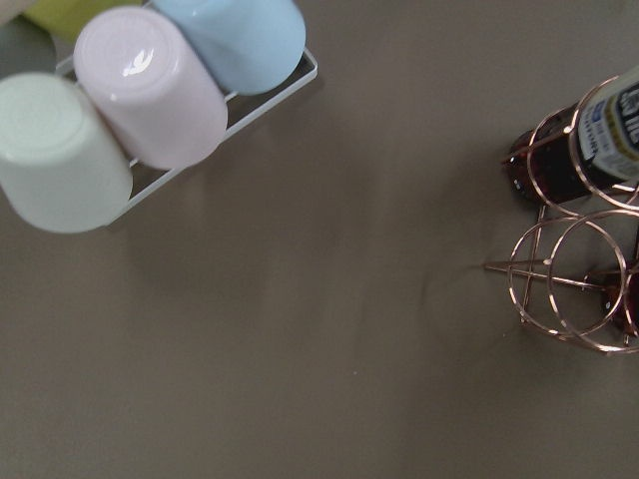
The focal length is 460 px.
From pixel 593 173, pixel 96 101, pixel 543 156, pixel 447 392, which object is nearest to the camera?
pixel 96 101

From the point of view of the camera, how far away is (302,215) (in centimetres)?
40.6

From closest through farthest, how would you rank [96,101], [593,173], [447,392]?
1. [96,101]
2. [593,173]
3. [447,392]

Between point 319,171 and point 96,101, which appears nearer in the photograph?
point 96,101

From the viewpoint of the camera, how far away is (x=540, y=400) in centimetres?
39.0

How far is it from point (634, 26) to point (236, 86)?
372mm

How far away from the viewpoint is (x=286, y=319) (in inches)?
15.67

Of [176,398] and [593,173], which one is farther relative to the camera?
[176,398]

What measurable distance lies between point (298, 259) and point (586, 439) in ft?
0.937

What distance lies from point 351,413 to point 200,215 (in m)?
0.214

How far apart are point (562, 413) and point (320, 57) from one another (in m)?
0.373

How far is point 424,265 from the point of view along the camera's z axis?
1.315 feet

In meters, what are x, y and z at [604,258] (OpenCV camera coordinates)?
(0.246, 0.014, 0.400)

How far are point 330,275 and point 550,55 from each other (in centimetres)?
28.0

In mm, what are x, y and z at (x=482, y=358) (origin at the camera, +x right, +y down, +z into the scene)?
(138, 99, 393)

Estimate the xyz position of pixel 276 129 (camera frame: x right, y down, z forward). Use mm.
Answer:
(-39, -101, 413)

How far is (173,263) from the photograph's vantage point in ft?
1.323

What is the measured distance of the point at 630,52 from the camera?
0.416 m

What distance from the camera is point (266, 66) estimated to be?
0.287 m

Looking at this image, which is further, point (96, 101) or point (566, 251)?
point (566, 251)

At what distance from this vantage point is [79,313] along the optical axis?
1.313 ft

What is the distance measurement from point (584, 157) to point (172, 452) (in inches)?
15.42

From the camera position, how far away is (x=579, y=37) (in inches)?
16.46
